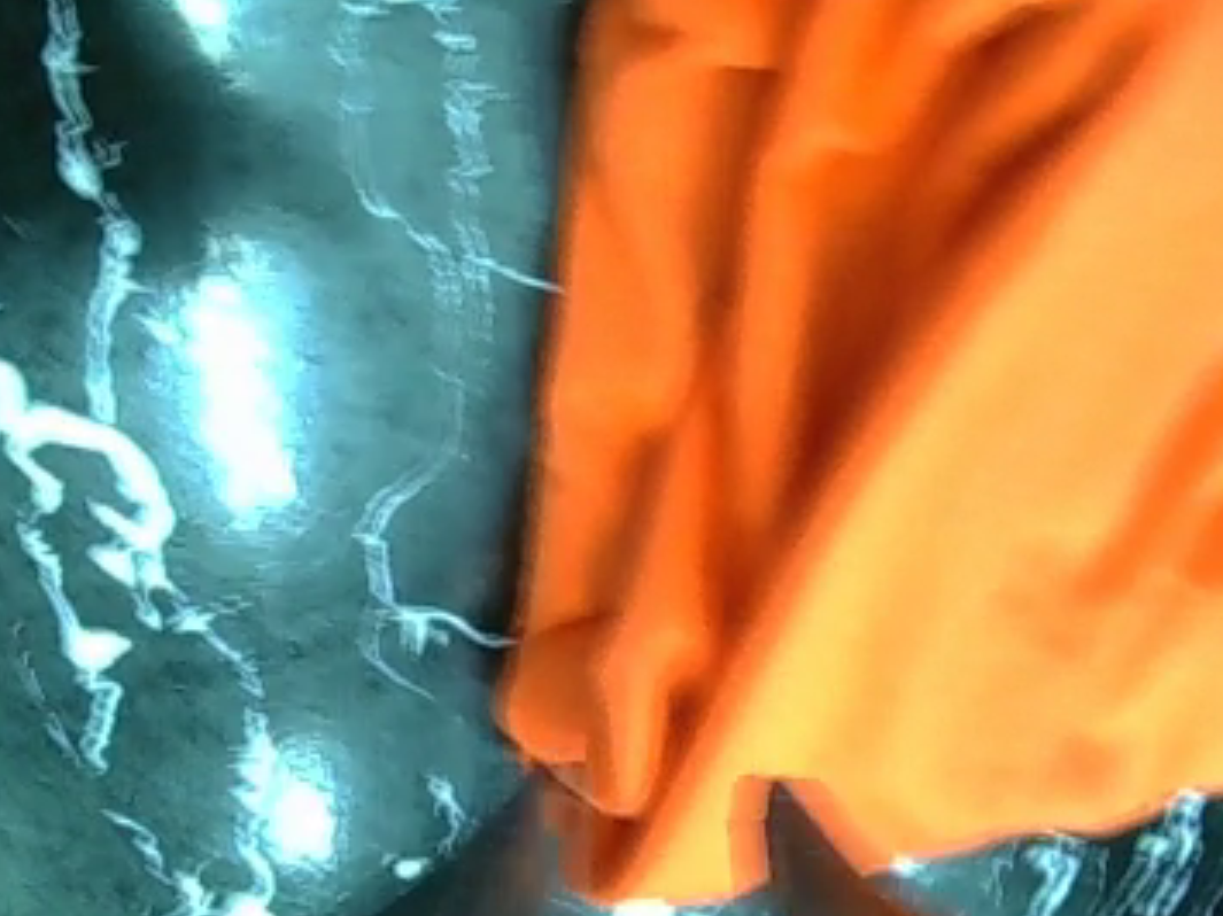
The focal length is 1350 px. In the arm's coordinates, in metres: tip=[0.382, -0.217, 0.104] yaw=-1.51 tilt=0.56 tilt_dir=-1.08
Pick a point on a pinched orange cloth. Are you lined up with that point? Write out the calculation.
Pinched orange cloth: pixel (1069, 177)
Going straight down, the gripper lands at: (388, 457)
Gap right in the image ≈ 0.081 m
Gap up in the image ≈ 0.047 m
Image right, in the arm's axes = (cos(yaw), sin(yaw)) = (cos(-1.51), sin(-1.51)) = (0.061, -0.998)
Image up, in the arm's axes = (-sin(yaw), cos(yaw)) = (0.998, 0.061)
Move = gap right * image right + gap up * image up = 0.081 * (0.061, -0.998) + 0.047 * (0.998, 0.061) = (0.052, -0.078) m
New position = tip + move = (0.382, -0.217) + (0.052, -0.078) = (0.434, -0.295) m
Length of the move = sqrt(0.052^2 + (-0.078)^2) = 0.094 m
Lined up (within 0.02 m)? 0.094 >= 0.02, so no
